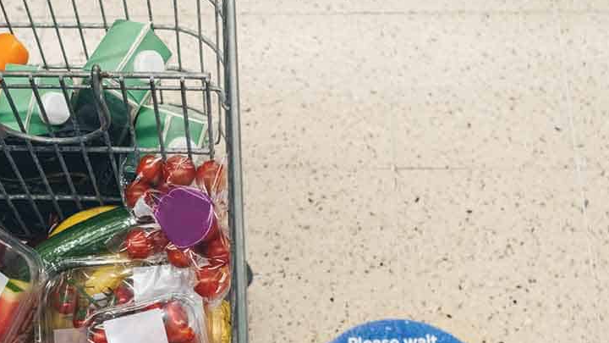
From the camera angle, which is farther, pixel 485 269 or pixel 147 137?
pixel 485 269

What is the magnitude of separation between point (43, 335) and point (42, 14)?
110 cm

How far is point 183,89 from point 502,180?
1.21 meters

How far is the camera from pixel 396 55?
2.13 metres

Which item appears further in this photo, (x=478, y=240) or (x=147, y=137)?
(x=478, y=240)

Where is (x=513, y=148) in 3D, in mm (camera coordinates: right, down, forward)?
(500, -52, 2045)

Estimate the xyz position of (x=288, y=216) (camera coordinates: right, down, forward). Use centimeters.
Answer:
(-4, 11, 191)

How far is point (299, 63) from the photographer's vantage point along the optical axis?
209 centimetres

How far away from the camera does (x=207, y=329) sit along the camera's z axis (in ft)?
3.58

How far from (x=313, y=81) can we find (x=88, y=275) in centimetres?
104

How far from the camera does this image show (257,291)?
1.82 m

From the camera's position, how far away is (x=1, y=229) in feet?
3.80

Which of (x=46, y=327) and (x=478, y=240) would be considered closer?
(x=46, y=327)

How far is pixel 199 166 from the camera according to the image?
1.23 m

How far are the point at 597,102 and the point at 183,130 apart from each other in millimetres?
1320

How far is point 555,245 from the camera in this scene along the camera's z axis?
1956 mm

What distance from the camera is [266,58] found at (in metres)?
2.08

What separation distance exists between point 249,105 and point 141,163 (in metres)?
0.92

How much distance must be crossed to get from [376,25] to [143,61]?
1073 mm

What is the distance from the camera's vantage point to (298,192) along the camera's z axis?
1.94m

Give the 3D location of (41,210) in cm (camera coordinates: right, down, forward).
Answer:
(-44, 6, 131)
